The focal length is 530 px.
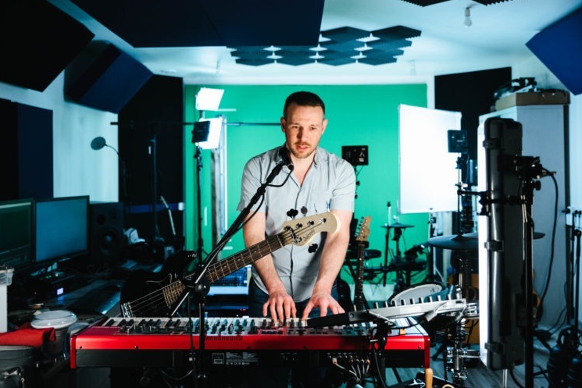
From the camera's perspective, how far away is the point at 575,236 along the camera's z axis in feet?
17.9

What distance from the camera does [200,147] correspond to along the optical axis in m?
6.56

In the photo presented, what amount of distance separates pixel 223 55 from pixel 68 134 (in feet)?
6.98

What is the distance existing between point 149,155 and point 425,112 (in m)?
3.73

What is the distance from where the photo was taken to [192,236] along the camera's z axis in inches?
329

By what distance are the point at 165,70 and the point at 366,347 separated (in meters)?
6.35

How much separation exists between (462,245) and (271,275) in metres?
2.07

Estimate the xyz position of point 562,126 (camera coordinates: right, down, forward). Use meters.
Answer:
(2.84, -0.70, 5.60)

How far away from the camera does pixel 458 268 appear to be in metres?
3.77

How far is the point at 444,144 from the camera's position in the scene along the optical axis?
255 inches

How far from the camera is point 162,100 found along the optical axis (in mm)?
7675

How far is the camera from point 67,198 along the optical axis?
3.82 meters

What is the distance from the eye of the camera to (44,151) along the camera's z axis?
15.8 feet

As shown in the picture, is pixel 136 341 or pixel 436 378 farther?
pixel 436 378

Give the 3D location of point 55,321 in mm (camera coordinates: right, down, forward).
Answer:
(-946, 510, 2142)

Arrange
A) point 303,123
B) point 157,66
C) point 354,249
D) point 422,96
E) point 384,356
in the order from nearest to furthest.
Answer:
point 384,356, point 303,123, point 354,249, point 157,66, point 422,96

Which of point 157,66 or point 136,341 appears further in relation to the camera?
point 157,66

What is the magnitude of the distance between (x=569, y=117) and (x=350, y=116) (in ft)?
11.7

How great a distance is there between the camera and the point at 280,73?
26.1 feet

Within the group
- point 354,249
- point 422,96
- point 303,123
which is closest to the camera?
point 303,123

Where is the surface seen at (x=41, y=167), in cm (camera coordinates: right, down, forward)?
(-221, -24, 474)

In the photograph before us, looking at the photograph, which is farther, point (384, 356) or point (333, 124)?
point (333, 124)

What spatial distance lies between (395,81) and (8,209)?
21.6 feet
